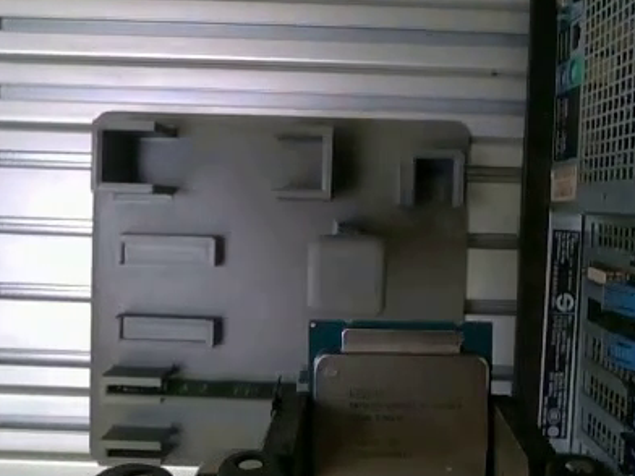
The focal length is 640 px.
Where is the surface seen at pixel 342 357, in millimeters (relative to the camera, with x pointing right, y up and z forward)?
(6, -29, 157)

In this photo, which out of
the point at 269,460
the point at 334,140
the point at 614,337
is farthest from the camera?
the point at 334,140

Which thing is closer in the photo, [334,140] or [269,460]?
[269,460]

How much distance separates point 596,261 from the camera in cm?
33.2

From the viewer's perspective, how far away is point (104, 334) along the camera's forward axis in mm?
381

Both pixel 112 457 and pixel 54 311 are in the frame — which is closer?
pixel 112 457

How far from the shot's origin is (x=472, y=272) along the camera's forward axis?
376 mm

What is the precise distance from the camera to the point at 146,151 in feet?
1.230

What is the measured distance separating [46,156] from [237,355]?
16.4cm

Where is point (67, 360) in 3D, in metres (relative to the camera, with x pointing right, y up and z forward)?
(-0.150, -0.073, 0.392)

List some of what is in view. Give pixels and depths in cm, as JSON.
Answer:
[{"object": "cpu", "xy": [402, 428], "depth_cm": 15.6}]

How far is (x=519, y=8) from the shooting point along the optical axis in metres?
0.364

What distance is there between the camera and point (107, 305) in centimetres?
38.0

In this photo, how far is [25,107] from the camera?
38.4 centimetres

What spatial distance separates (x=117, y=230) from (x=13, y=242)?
6.7 cm

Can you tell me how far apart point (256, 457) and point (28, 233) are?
0.316 meters

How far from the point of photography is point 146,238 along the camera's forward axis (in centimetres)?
36.7

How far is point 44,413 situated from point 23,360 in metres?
0.035
